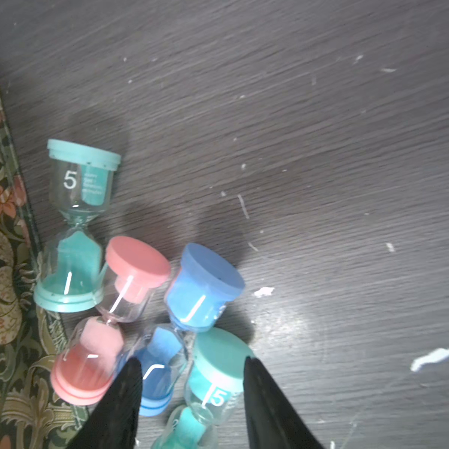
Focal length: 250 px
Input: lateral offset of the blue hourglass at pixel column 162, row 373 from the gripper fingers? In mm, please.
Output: left: 27 millimeters
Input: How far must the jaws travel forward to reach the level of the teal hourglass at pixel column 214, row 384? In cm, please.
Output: 3.1 centimeters
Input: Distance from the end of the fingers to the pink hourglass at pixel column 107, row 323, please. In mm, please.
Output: 106 millimeters
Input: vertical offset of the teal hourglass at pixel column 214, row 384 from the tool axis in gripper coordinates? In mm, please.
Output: down: 56 millimeters
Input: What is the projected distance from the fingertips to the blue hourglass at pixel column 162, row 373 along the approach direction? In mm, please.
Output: 46 millimeters
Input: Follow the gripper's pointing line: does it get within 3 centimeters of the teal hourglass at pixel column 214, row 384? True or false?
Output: false
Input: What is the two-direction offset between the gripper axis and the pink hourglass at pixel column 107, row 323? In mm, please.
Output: left: 67 millimeters, then down: 48 millimeters
